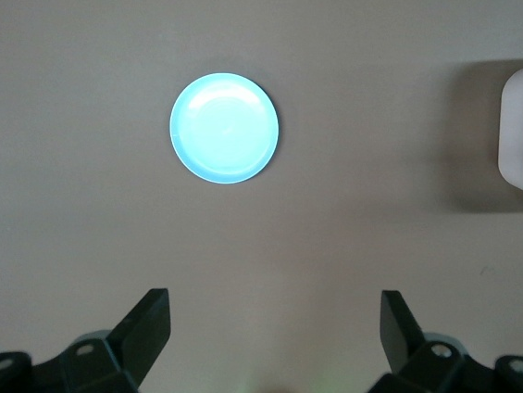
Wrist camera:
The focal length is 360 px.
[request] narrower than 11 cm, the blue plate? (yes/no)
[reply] No
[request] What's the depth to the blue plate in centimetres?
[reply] 60.9
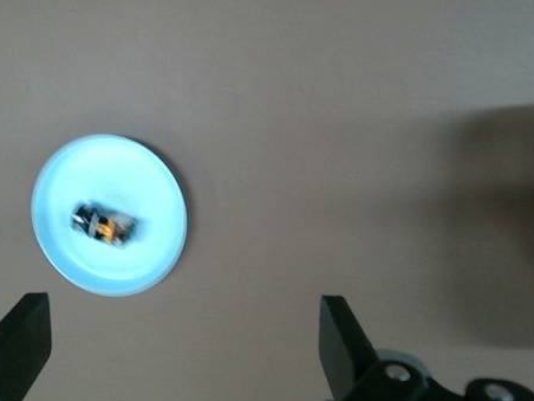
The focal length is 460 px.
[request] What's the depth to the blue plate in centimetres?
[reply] 53.2
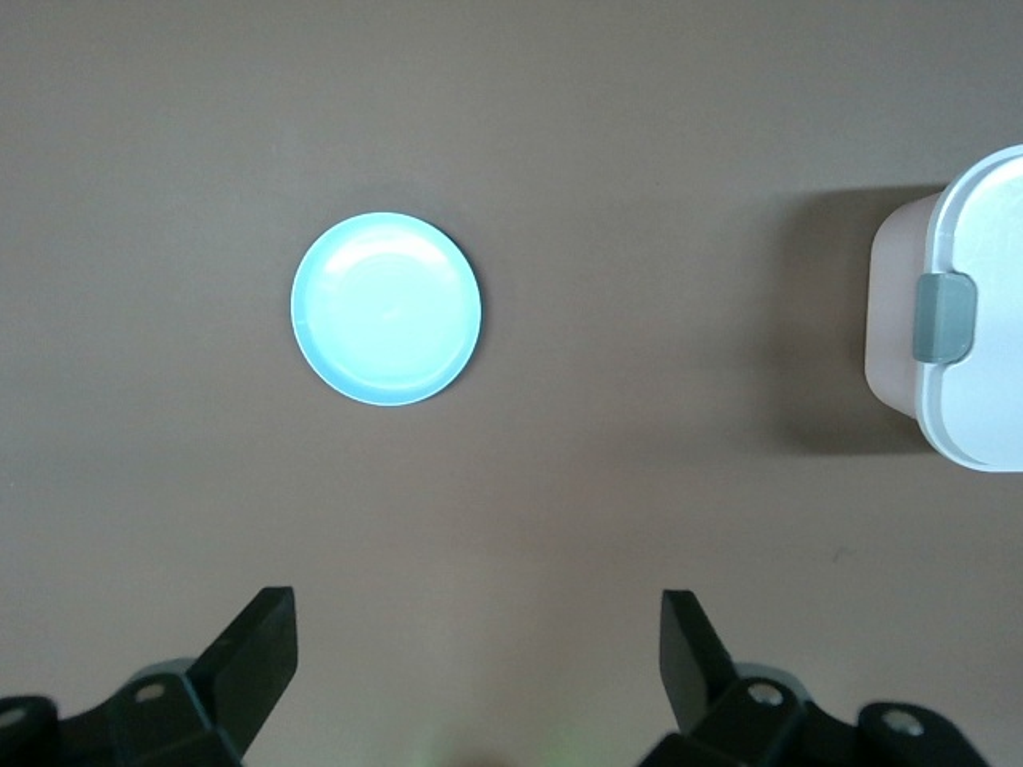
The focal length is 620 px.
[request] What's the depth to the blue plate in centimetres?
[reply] 60.1
